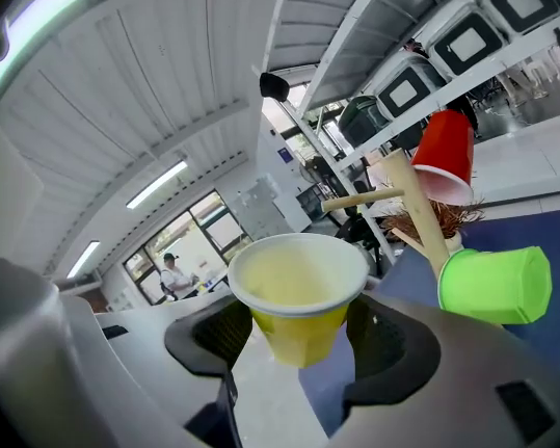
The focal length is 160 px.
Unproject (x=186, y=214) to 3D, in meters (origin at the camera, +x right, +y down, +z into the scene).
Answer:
(-2.462, -0.220, 3.882)

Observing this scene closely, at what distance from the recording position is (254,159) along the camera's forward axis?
3.974 m

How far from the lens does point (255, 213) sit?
11.791ft

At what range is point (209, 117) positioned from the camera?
2.033 metres

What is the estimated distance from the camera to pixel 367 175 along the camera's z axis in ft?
4.407

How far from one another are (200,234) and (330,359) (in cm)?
421.9

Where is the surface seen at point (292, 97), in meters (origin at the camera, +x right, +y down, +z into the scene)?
(0.326, -4.372, 4.470)

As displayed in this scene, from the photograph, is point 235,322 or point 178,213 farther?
point 178,213

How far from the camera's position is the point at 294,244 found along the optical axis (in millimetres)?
102

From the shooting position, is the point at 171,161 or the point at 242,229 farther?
the point at 242,229

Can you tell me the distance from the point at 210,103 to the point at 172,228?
3.185 metres

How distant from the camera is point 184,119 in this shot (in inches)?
72.08

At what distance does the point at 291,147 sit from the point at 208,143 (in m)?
2.439

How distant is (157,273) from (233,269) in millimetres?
4891

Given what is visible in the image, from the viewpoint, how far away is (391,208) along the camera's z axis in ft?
2.430

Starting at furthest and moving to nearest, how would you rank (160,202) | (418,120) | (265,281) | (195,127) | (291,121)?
1. (291,121)
2. (160,202)
3. (195,127)
4. (418,120)
5. (265,281)

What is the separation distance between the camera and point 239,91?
77.31 inches

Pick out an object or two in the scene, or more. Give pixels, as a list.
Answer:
- yellow cup (300, 297)
- green cup (496, 285)
